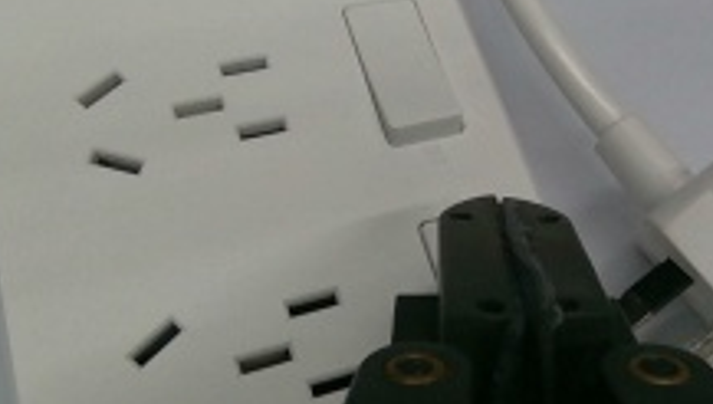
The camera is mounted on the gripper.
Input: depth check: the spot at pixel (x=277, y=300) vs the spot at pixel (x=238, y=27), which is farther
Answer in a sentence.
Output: As for the spot at pixel (x=277, y=300) and the spot at pixel (x=238, y=27), the farther away is the spot at pixel (x=238, y=27).
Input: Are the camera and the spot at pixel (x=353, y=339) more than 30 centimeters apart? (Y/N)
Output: N
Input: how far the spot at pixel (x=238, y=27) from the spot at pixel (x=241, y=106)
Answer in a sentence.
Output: A string stretched from the spot at pixel (x=238, y=27) to the spot at pixel (x=241, y=106) would measure 1.6 centimeters.
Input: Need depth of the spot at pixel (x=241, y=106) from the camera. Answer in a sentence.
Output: The camera's distance to the spot at pixel (x=241, y=106) comes out to 12.6 centimeters.
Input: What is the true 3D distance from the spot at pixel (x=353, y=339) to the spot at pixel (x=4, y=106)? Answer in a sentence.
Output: Measured point to point, the spot at pixel (x=353, y=339) and the spot at pixel (x=4, y=106) are 6.8 centimeters apart.
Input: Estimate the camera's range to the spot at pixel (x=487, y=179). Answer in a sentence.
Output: The spot at pixel (x=487, y=179) lies at roughly 12.2 centimeters from the camera.
